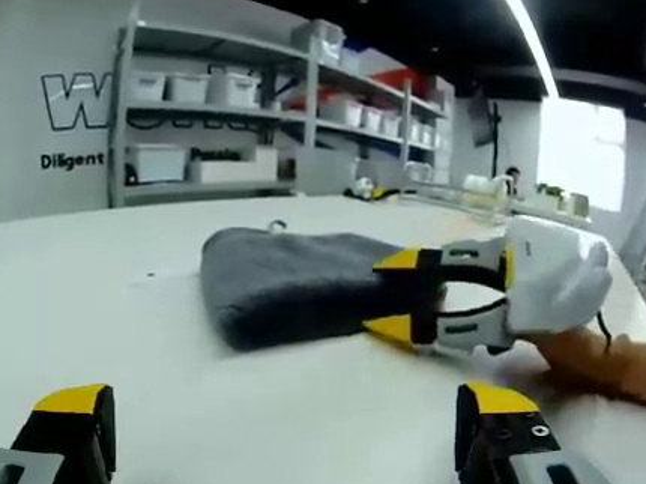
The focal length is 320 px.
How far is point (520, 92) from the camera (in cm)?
420.5
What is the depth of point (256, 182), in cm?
249.0
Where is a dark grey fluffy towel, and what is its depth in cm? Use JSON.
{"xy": [274, 287], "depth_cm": 24.8}
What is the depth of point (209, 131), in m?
2.663
